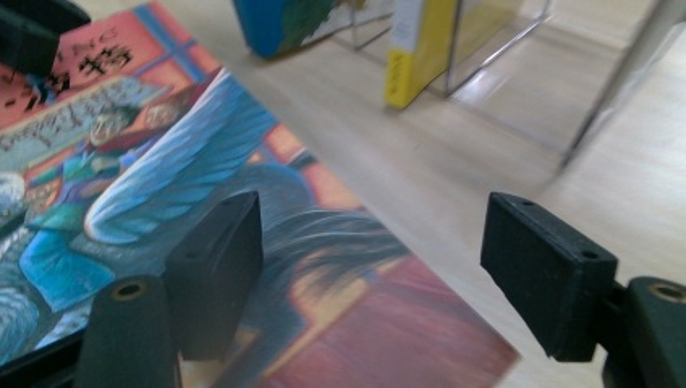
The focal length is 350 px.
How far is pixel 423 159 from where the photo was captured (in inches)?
7.68

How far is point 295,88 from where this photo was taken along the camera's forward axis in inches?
9.33

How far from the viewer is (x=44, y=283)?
9.2 centimetres

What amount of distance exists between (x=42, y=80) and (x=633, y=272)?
0.28 meters

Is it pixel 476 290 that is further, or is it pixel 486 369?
pixel 476 290

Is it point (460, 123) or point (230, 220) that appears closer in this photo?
point (230, 220)

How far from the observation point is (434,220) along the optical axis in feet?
0.57

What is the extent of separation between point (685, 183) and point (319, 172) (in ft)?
0.63

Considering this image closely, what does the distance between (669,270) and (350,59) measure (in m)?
0.21

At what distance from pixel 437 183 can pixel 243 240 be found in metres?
0.13

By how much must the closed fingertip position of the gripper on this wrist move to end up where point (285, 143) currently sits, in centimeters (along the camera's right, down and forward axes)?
(-2.8, -2.4, 0.8)

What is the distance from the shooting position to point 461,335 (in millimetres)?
88

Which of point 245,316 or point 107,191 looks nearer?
point 245,316

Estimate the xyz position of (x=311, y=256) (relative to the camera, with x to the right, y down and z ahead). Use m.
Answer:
(-0.008, 0.017, 0.094)

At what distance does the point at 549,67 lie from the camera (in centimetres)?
23.3

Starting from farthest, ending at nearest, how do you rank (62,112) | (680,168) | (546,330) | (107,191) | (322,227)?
(680,168) > (62,112) > (107,191) > (322,227) > (546,330)

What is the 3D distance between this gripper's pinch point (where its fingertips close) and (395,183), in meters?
0.08

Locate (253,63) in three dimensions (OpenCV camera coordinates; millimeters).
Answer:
(-65, -95, 256)

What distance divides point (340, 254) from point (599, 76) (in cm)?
22.9

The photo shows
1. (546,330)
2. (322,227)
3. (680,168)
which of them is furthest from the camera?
(680,168)

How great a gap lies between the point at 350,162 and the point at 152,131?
9.9cm

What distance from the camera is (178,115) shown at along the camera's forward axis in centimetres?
13.7

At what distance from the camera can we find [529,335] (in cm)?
14.0

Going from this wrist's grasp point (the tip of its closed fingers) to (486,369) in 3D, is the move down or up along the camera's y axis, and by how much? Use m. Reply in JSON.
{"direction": "down", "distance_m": 0.036}

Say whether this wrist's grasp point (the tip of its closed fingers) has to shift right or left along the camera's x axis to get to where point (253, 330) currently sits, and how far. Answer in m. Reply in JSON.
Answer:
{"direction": "left", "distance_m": 0.029}

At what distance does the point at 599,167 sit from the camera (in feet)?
0.60

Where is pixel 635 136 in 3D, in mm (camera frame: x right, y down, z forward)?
(163, -32, 195)
